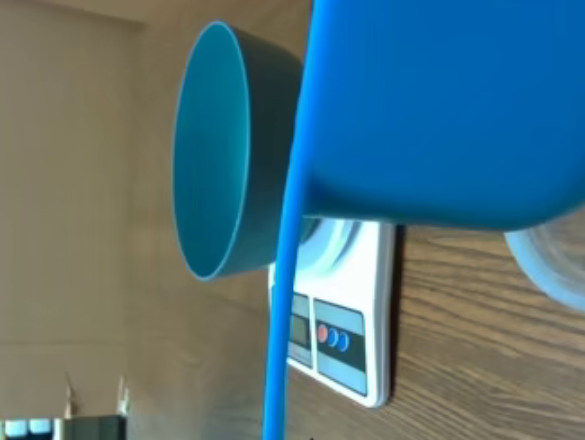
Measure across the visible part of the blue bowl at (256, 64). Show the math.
Physical span ≈ 16.0 cm
Edge pixels: (212, 278), (248, 34)
Apparent span = sqrt((248 - 212)^2 + (278 - 34)^2) = 247 px
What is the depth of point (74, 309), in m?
1.107
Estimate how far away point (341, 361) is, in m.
0.397
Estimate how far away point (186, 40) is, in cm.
83.0
